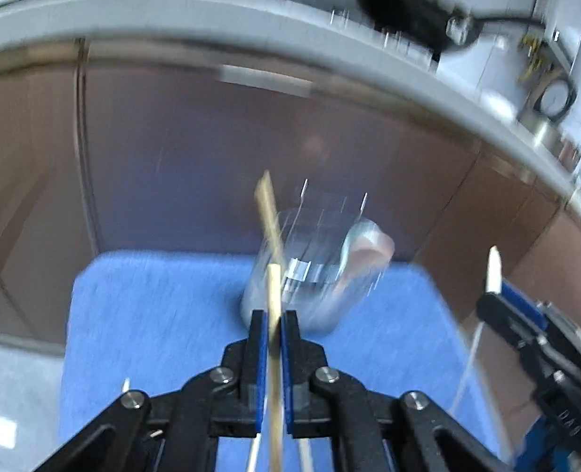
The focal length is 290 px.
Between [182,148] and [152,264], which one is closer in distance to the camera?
[182,148]

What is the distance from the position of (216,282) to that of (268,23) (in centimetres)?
32.3

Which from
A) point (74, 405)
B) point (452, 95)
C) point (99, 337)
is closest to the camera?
point (74, 405)

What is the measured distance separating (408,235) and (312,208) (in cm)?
21.2

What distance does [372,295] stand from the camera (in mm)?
453

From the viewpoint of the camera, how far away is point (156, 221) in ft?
1.155

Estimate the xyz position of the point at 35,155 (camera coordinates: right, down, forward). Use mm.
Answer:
(-301, -99, 233)

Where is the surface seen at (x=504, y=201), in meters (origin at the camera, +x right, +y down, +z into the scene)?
(0.472, -0.078, 0.505)

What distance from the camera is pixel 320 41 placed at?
0.235 metres

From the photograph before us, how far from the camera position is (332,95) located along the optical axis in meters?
0.288

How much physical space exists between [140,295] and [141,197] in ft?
0.411

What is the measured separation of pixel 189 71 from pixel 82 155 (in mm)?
157

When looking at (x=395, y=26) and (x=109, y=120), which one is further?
(x=395, y=26)

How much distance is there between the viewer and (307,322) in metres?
0.346

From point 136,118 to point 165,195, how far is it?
10.5 centimetres

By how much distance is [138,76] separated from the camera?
0.223 m

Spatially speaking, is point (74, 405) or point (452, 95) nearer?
point (74, 405)

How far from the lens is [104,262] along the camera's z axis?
1.126 feet

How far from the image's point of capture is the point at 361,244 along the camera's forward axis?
29.3cm

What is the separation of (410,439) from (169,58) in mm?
311

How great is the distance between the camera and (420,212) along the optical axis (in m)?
0.462

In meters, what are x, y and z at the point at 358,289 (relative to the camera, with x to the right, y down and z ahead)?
(0.080, 0.062, 0.332)

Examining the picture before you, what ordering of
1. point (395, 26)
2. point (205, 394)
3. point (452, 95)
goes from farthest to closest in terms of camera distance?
point (395, 26), point (452, 95), point (205, 394)
